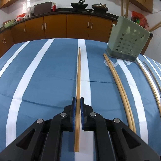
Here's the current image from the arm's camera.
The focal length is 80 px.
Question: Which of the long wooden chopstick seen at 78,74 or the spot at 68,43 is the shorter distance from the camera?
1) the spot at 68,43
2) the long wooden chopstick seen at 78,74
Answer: 2

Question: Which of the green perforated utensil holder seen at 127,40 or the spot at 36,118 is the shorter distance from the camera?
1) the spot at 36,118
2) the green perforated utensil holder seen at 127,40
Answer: 1

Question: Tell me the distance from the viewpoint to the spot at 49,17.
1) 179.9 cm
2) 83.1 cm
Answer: 2

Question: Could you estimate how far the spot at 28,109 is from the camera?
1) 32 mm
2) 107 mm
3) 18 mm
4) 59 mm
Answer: 2

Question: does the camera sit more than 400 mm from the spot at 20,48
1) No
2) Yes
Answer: 1

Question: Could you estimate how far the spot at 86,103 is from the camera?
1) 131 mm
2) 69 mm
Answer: 1

